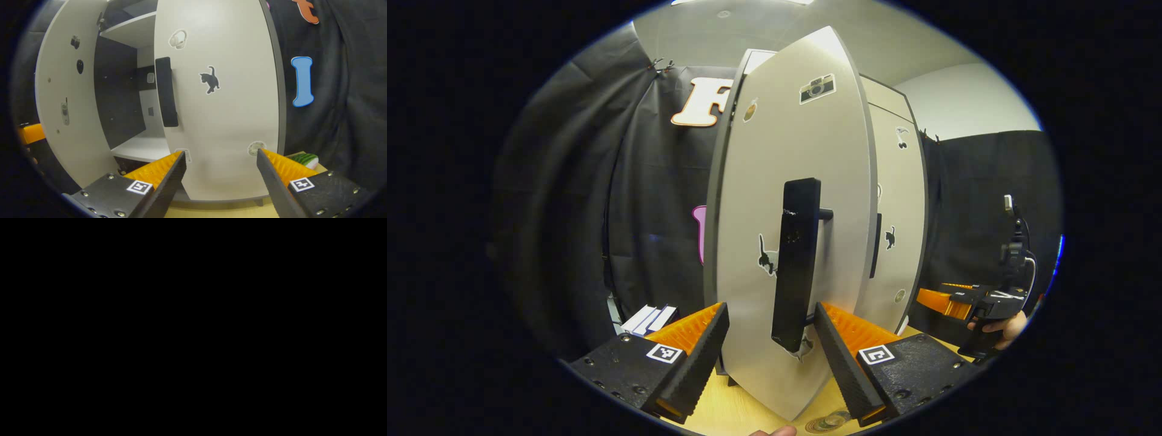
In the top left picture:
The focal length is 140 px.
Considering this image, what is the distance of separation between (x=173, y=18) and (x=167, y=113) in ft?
0.74

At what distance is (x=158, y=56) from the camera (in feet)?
0.84

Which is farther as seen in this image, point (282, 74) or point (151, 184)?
point (282, 74)

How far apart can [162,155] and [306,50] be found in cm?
81.0

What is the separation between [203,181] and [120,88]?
458 millimetres

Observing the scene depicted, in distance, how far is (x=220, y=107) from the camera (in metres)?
0.25

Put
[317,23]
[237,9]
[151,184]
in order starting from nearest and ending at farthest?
1. [151,184]
2. [237,9]
3. [317,23]

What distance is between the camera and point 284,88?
0.22 metres

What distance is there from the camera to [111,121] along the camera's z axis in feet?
1.35

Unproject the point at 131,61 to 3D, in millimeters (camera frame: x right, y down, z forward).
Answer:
(-297, -236, 556)

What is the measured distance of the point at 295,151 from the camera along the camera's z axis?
1.936 feet

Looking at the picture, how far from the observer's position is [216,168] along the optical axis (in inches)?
11.19

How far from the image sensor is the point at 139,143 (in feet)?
1.49

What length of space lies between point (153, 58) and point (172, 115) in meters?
0.47

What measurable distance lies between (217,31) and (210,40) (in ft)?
0.09

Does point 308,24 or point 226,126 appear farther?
point 308,24

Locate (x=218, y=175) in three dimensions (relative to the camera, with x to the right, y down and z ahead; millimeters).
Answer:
(52, 180, 289)

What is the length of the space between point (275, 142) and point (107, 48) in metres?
0.61

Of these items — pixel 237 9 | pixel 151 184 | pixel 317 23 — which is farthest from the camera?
pixel 317 23

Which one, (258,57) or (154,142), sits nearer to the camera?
(258,57)

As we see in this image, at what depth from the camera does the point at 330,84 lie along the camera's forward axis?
1.477ft

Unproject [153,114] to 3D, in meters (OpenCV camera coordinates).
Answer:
(-0.190, 0.034, 0.632)
